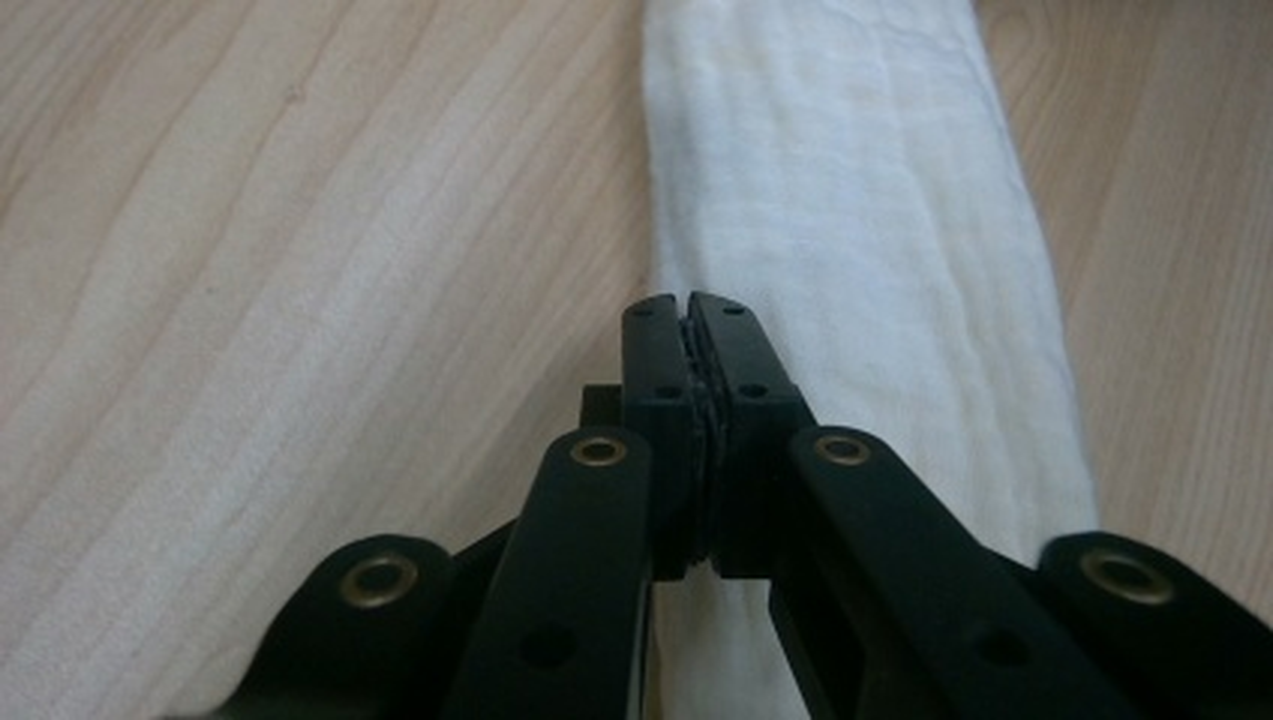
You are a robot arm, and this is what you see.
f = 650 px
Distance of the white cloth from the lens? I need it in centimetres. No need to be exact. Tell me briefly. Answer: Close to 13cm.
